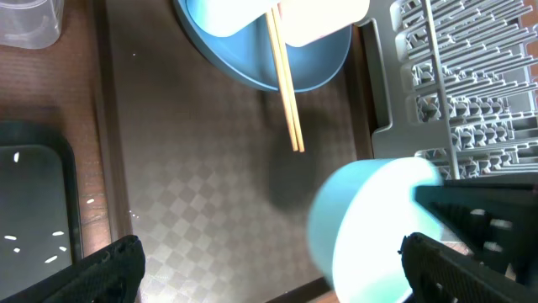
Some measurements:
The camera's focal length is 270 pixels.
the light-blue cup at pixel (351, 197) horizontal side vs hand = right
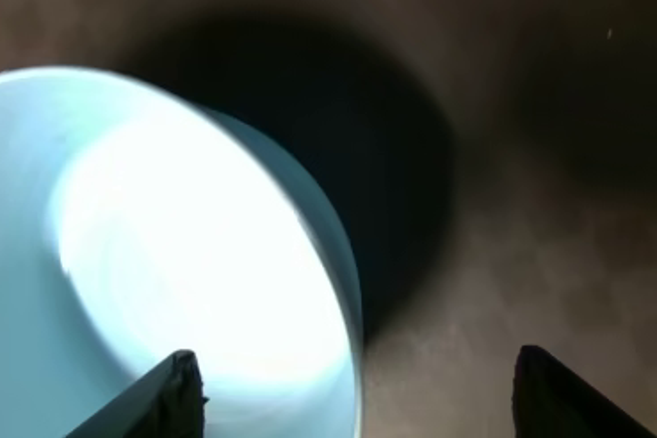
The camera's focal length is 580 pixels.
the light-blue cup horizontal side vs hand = left
